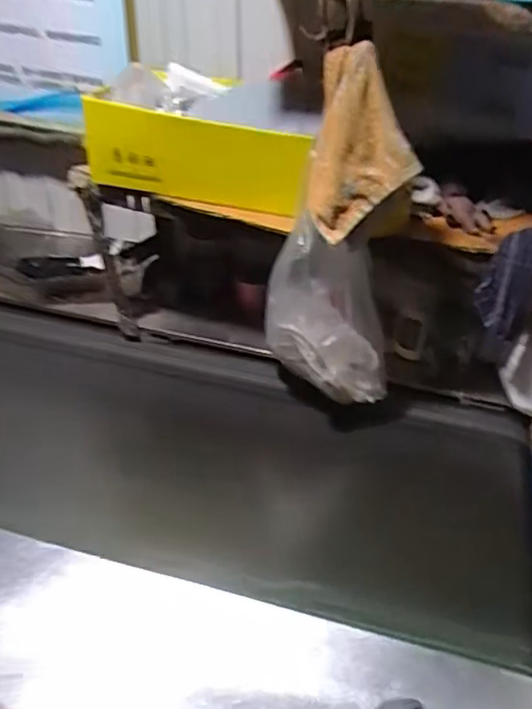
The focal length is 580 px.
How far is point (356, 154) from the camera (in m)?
0.664
